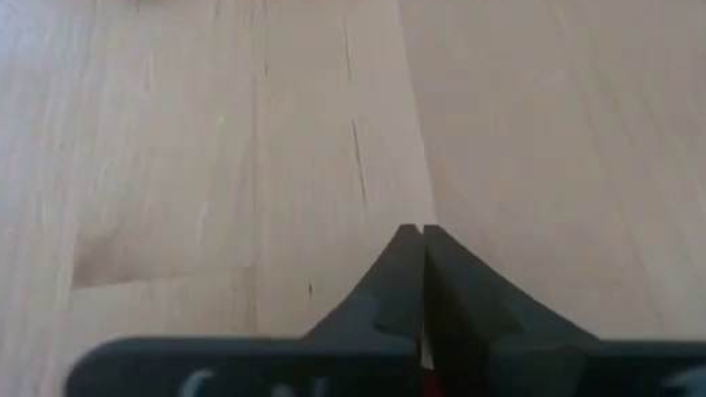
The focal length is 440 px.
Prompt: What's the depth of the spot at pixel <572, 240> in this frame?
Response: 10.6 centimetres

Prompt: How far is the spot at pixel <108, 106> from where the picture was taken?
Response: 12.9 centimetres

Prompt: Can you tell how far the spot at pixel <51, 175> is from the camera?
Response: 12.2 centimetres

